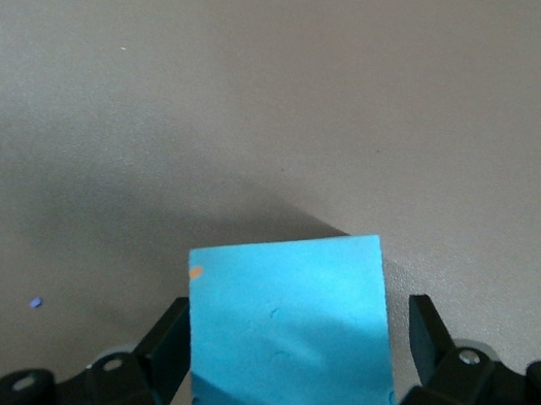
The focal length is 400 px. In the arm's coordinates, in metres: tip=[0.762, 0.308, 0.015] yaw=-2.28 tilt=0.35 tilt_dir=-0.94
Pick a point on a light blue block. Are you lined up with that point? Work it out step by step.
Light blue block: pixel (290, 314)
Where the gripper would land: (303, 304)
Gap right in the image ≈ -0.005 m
Gap up in the image ≈ 0.002 m
Image right, in the arm's axes = (cos(yaw), sin(yaw)) = (cos(-2.28), sin(-2.28)) = (-0.651, -0.759)
Image up, in the arm's axes = (-sin(yaw), cos(yaw)) = (0.759, -0.651)
Move = gap right · image right + gap up · image up = -0.005 · (-0.651, -0.759) + 0.002 · (0.759, -0.651) = (0.005, 0.002) m
Goal = tip + move = (0.762, 0.308) + (0.005, 0.002) = (0.767, 0.310) m
Length of the move = √(0.005² + 0.002²) = 0.005 m
Lined up (within 0.02 m)? 0.005 < 0.02, so yes
